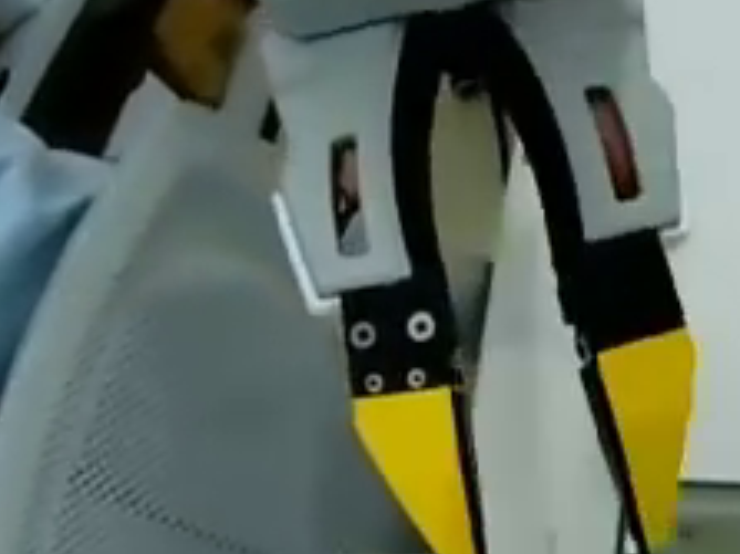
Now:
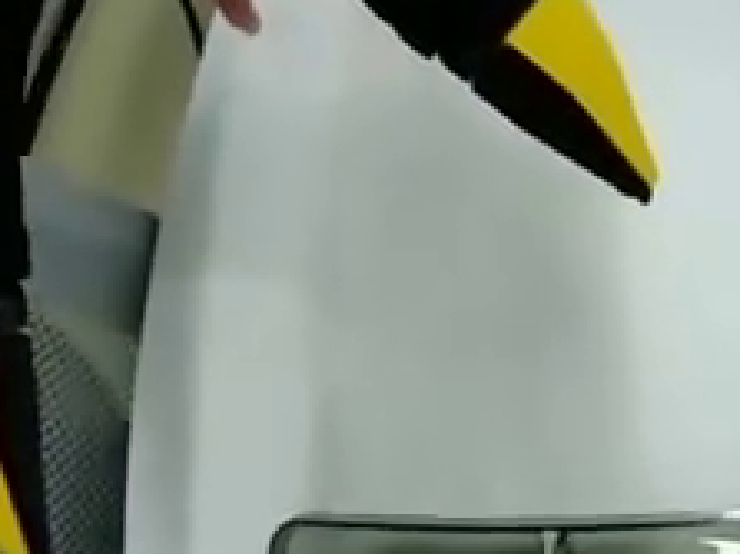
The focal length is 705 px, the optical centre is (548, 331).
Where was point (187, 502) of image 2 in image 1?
[519, 480]
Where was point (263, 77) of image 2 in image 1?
hidden
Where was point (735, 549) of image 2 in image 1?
out of view
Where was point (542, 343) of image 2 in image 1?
out of view
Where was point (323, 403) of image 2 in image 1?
hidden
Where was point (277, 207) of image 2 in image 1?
hidden
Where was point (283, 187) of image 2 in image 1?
hidden
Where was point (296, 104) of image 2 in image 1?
hidden
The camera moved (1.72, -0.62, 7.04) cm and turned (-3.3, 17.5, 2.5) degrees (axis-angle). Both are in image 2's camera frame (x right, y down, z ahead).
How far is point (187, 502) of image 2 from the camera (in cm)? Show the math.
In image 1: (519, 480)
Lens distortion: too large to triangulate
Depth by eye: about 18.6 cm
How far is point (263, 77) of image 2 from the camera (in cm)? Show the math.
In image 1: hidden, so can't triangulate
Depth by eye: about 23.0 cm
